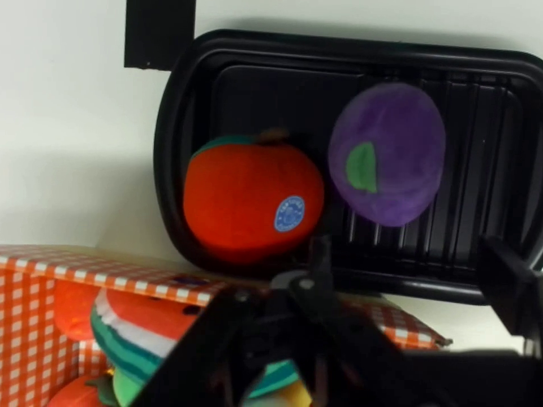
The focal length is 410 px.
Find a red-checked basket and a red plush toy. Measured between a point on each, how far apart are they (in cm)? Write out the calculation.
Red-checked basket: pixel (0, 316), depth ~ 24.3 cm
Red plush toy: pixel (252, 200), depth ~ 22.4 cm
Difference across the image ~ 16.5 cm
Depth difference = 24.3 - 22.4 = 1.9 cm
Total distance = sqrt(difference across the image**2 + depth difference**2) = sqrt(16.5**2 + 1.9**2) = 16.6 cm
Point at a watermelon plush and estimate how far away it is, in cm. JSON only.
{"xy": [142, 322], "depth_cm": 21.4}
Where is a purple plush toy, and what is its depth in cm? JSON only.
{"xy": [388, 152], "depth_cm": 22.2}
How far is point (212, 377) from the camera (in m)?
0.087
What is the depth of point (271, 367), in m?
0.205
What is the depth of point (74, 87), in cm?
29.9
